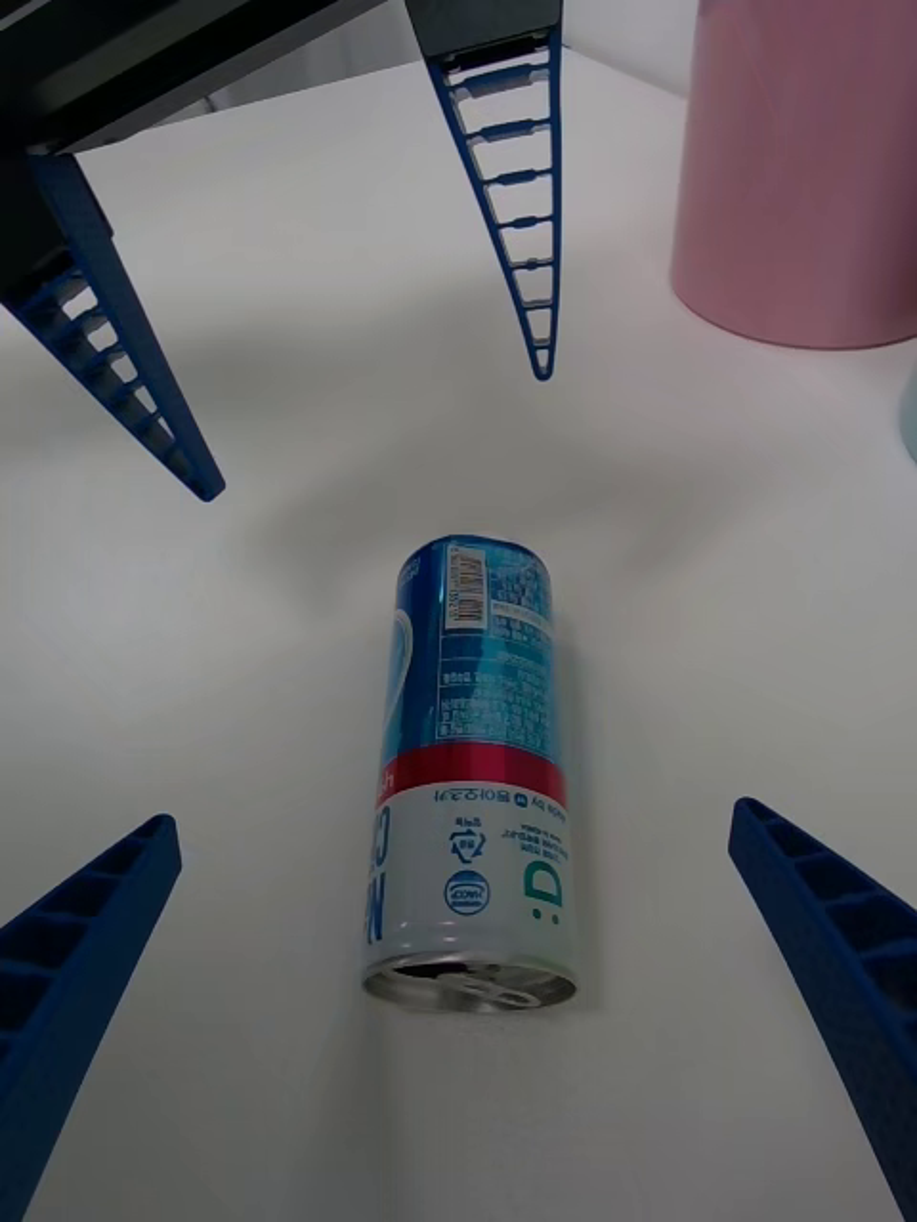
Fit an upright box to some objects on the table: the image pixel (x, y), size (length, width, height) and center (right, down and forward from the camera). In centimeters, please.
1. blue and white can: [470, 905]; [12.6, 5.0, 5.1]; [0.5, 4.3, 21.7] cm

